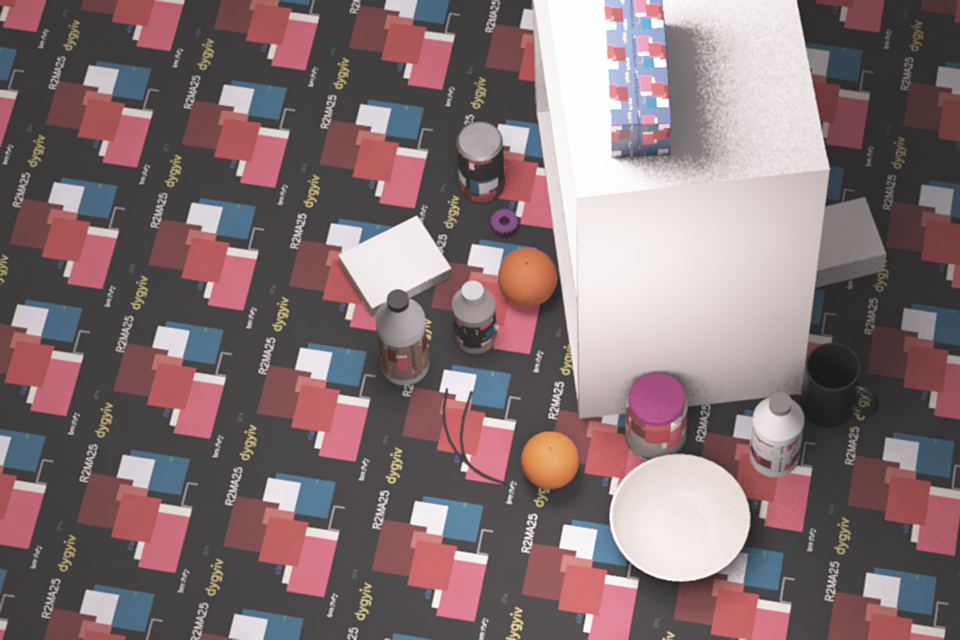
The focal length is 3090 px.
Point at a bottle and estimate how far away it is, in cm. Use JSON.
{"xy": [402, 339], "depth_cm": 421.8}
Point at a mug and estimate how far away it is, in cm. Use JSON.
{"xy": [833, 386], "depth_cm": 430.5}
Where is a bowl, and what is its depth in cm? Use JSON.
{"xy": [679, 517], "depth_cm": 421.6}
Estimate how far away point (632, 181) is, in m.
3.787
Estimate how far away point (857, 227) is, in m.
4.375
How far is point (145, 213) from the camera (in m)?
4.483
